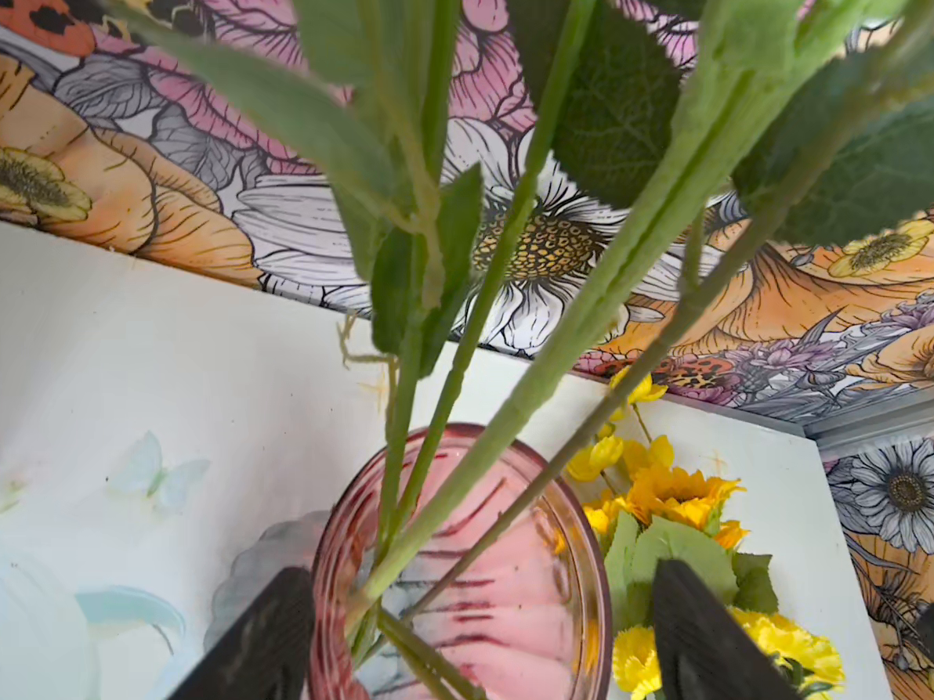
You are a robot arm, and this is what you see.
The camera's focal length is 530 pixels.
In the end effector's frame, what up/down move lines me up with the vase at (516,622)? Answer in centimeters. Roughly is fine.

Down by 8 cm.

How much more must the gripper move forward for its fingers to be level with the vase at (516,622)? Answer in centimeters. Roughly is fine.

Approximately 5 cm.

